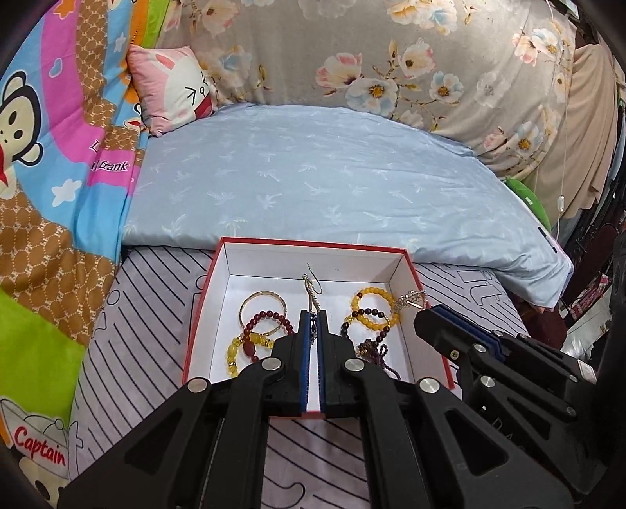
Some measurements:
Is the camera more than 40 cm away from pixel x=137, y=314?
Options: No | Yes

No

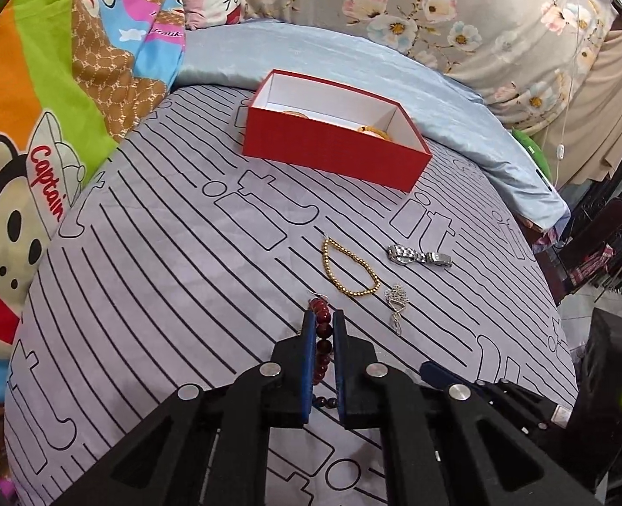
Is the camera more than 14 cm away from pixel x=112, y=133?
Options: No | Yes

Yes

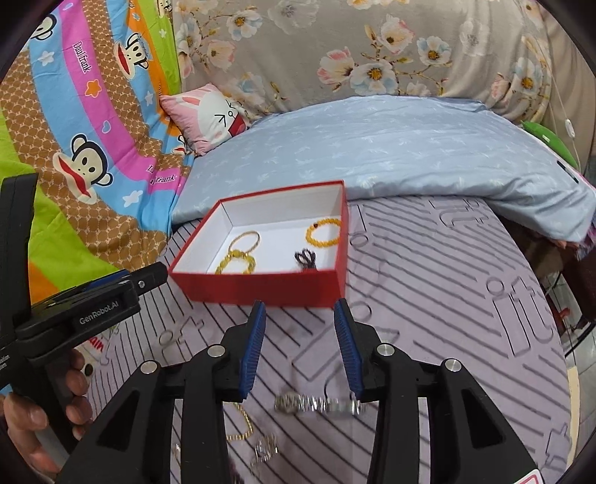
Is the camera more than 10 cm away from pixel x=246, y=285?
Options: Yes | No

Yes

